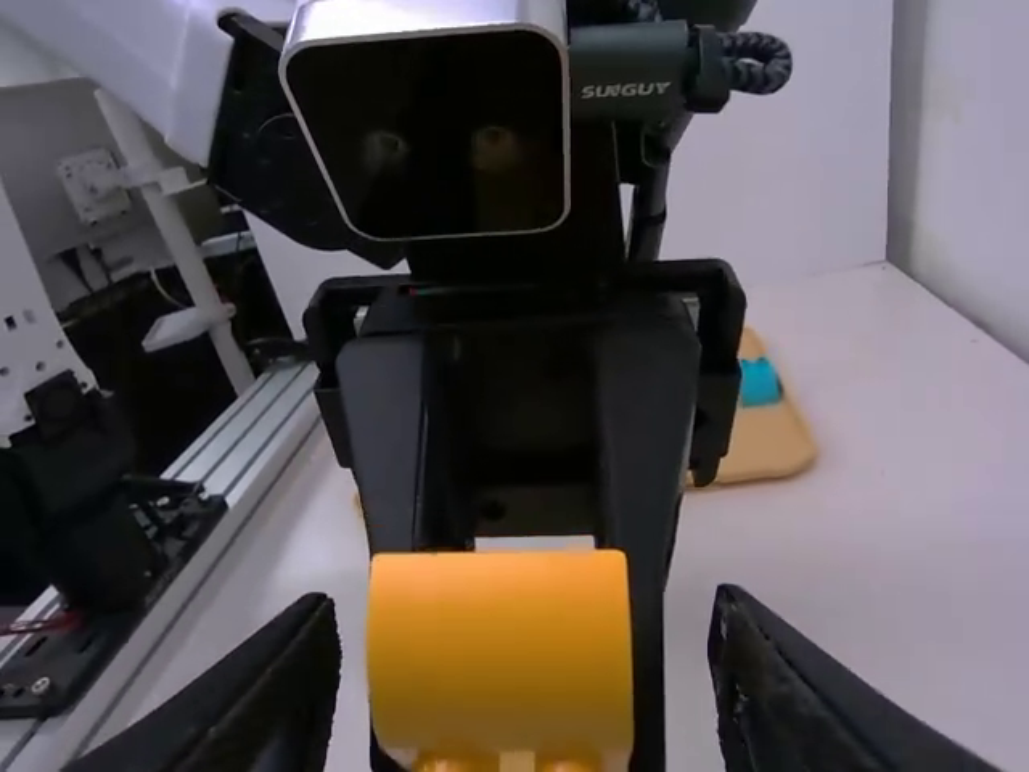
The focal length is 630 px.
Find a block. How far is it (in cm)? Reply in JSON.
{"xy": [502, 652], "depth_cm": 7.4}
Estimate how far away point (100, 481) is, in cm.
40.1
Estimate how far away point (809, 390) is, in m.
0.563
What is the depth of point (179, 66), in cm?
19.7
